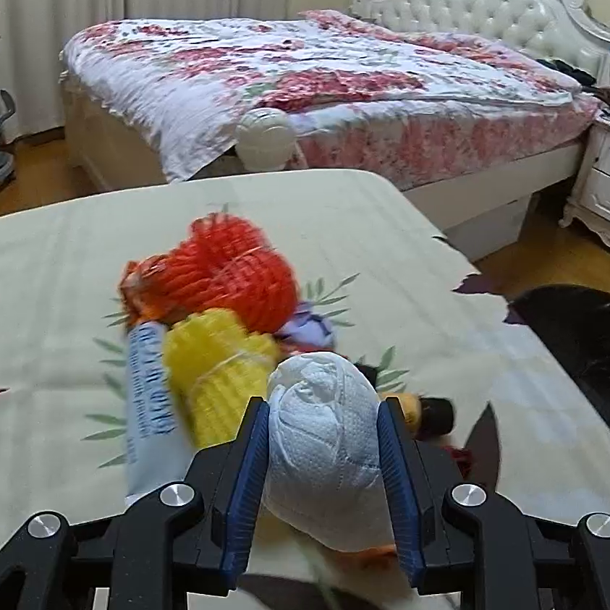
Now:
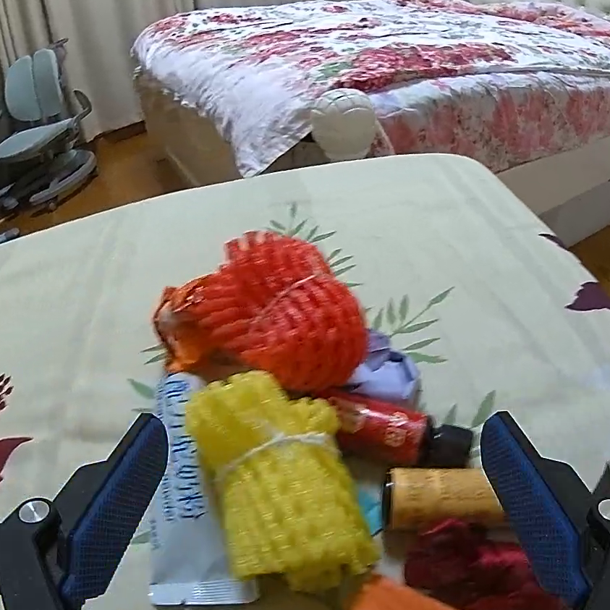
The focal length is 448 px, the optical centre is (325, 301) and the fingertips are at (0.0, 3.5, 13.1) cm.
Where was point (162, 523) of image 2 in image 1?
[138, 440]
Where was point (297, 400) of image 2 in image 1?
[250, 332]
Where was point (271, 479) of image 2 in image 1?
[238, 381]
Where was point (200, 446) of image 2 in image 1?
[173, 371]
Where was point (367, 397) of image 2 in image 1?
[295, 343]
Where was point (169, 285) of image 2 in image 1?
[131, 260]
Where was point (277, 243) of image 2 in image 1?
[233, 222]
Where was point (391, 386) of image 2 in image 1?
[313, 337]
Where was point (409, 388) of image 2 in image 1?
[327, 340]
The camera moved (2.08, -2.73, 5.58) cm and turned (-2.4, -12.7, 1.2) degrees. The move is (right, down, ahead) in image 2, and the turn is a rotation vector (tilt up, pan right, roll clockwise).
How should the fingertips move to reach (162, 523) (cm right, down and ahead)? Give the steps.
In image 1: (138, 440)
Lens distortion: too large to triangulate
Depth by eye ≈ 14.6 cm
Right of the camera ≈ -6.2 cm
Down from the camera ≈ 8.4 cm
Offset = (right, down, depth) − fingertips = (-6.2, 8.4, 14.6) − (0.0, 3.5, 13.1) = (-6.2, 4.9, 1.5) cm
If I closed now, would that point be between the fingertips? no
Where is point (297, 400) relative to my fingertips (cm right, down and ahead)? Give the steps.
In image 1: (250, 332)
Lens distortion: small
Corrected for the turn = (250, 332) rotated by (2.4, 12.7, -1.2) degrees = (351, 313)
Parallax in y = 313 − 400 = -87 px
Pixels from centre = 313 − 301 = 12 px
Depth = (focal length × move down − pixels from centre × move ahead) ÷ parallax = (448 × (-2.73) − 12 × 5.58) ÷ (-87) = (-1223.04 − 66.96) ÷ (-87) = -1290 ÷ (-87) = 14.8 cm
Right of the camera = (x − centre x) × depth ÷ focal length = (297 − 325) × 14.8 ÷ 448 = -0.9 cm
Down from the camera = (y − centre y) × depth ÷ focal length = (400 − 301) × 14.8 ÷ 448 = 3.3 cm
Offset = (right, down, depth) − fingertips = (-0.9, 3.3, 14.8) − (0.0, 3.5, 13.1) = (-0.9, -0.2, 1.7) cm
If I closed now, would that point be between the fingertips? no
